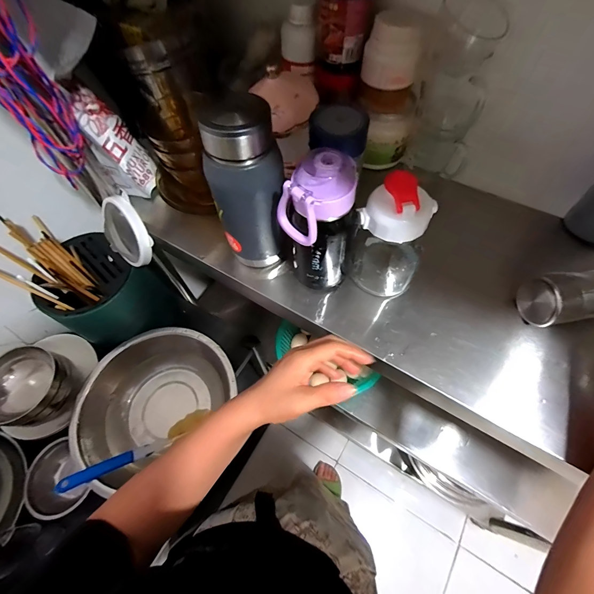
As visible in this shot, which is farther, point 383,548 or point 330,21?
point 383,548

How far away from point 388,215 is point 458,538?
1306 millimetres

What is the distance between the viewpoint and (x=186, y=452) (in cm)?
33.8

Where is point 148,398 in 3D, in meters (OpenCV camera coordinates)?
(-0.305, 0.209, 0.634)

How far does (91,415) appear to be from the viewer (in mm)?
606

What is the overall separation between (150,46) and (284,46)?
21.1 cm

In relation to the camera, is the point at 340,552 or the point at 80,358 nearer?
the point at 340,552

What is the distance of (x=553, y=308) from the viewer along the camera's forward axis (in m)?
0.371

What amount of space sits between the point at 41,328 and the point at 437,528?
56.04 inches

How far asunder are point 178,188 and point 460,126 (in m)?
0.471

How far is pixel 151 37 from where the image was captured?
18.49 inches

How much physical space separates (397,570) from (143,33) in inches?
65.85

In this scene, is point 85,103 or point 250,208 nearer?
point 250,208

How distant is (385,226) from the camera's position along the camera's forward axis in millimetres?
346

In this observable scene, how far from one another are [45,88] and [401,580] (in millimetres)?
1639

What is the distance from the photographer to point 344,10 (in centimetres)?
42.6

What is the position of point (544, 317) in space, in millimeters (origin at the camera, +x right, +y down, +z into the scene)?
(307, 25, 383)

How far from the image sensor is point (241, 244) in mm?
442

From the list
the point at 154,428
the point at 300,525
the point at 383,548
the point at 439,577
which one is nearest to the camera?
the point at 300,525

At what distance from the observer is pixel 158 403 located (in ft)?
2.086

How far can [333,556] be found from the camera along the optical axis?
16.28 inches

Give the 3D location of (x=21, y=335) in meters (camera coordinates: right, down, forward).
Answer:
(-0.575, 0.080, 0.643)

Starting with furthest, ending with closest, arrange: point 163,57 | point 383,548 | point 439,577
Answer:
1. point 383,548
2. point 439,577
3. point 163,57
